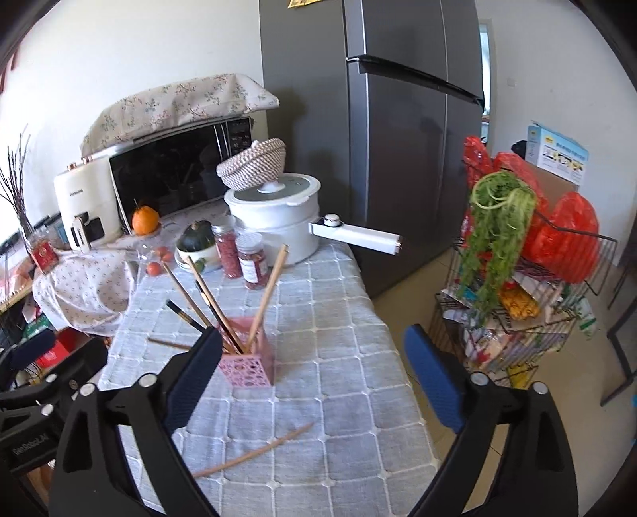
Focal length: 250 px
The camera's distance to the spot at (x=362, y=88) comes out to 48.5 cm.
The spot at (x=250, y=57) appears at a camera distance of 76.0 cm.
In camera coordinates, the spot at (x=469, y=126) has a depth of 80.0 cm.
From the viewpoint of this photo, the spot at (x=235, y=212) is 54.5 cm away.
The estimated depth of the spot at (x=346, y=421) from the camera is 30.3 cm.
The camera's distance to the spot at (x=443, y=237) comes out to 106.9 cm.
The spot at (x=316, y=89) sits 61.4 cm from the camera.
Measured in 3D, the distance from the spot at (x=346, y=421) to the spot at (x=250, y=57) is 126.0 cm.
